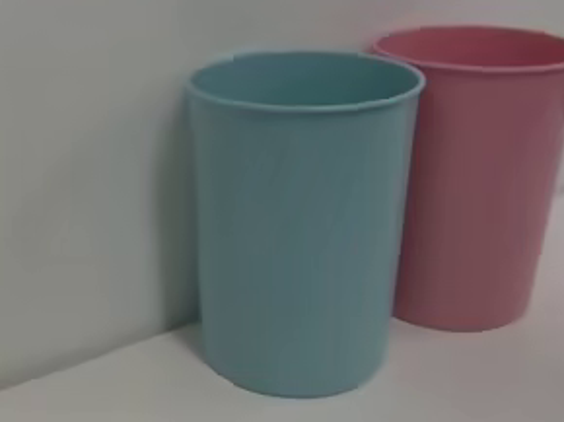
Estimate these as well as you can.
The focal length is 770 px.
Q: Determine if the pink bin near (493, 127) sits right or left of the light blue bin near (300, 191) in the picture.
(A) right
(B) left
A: (A)
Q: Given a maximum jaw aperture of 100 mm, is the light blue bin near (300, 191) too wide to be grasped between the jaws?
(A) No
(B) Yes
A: (B)
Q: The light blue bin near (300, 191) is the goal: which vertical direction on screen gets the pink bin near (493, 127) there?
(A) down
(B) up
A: (A)
